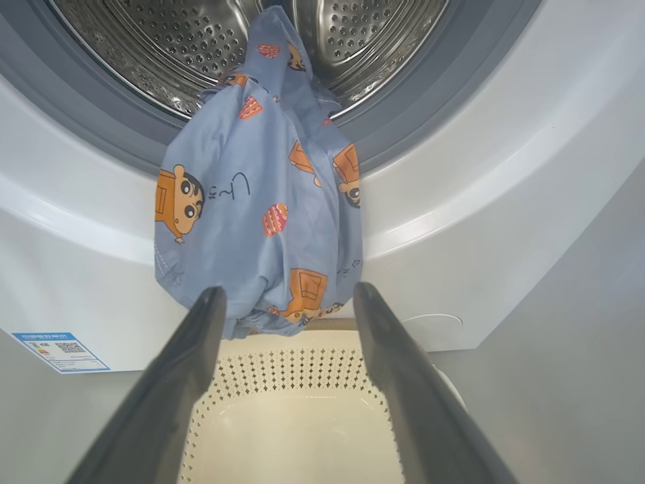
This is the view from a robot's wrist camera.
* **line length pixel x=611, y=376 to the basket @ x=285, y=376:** 0.457 m
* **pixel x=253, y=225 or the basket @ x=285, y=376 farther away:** the basket @ x=285, y=376
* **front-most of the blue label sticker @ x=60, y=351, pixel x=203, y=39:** the blue label sticker @ x=60, y=351
